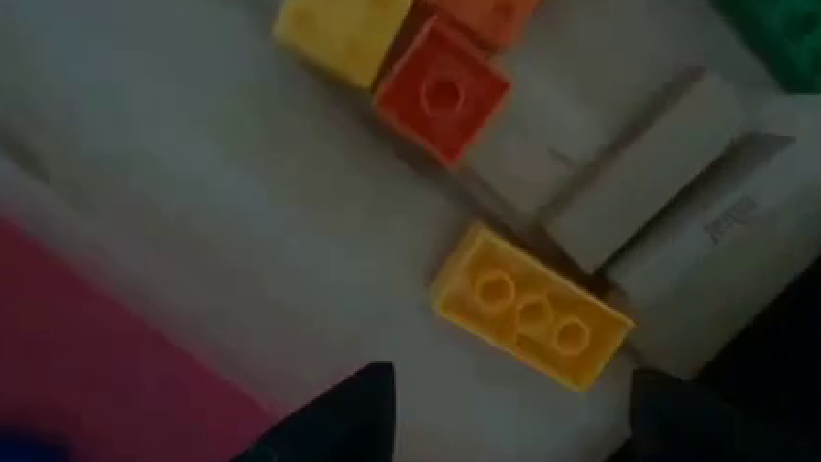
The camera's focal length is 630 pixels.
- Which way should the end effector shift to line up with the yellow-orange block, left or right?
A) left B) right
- B)
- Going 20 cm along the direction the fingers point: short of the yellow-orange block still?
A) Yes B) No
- B)
